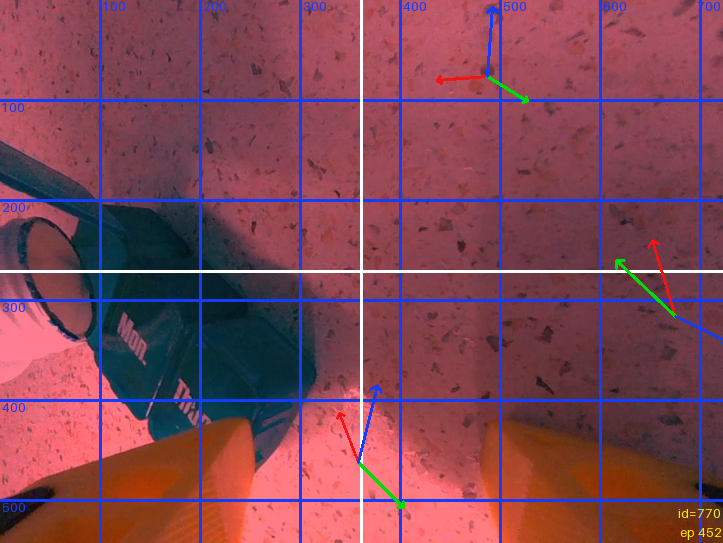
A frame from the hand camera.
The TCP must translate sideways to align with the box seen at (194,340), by 43 millimetres left.
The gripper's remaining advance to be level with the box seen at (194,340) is 21 millimetres.
